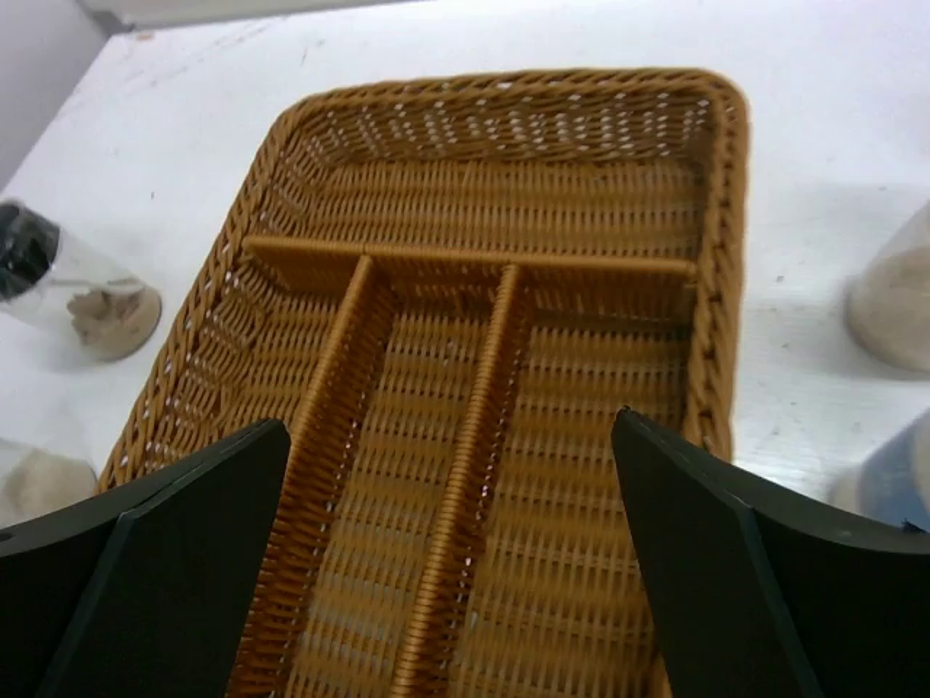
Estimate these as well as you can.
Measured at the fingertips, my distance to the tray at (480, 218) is 24.1cm.
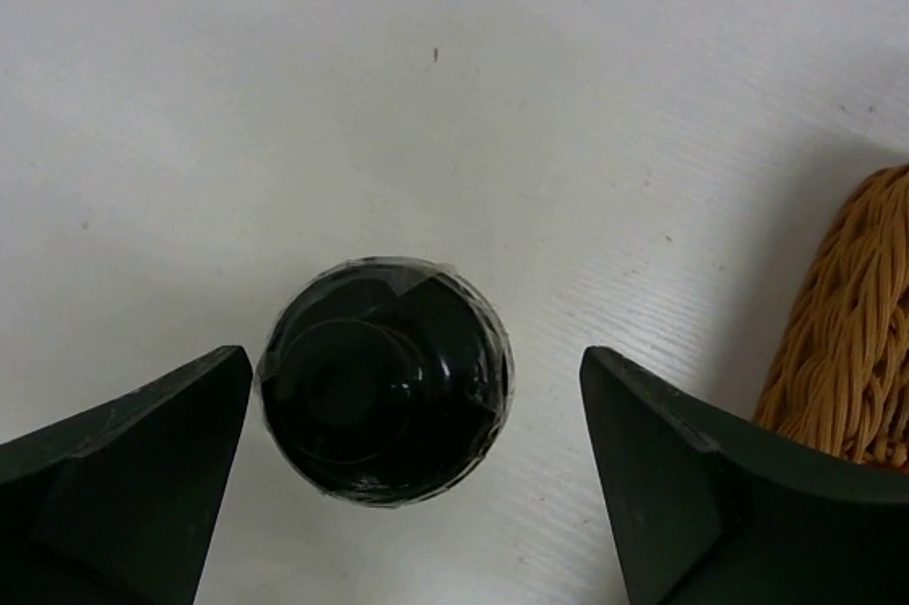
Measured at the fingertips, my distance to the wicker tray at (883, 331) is 14.1cm.
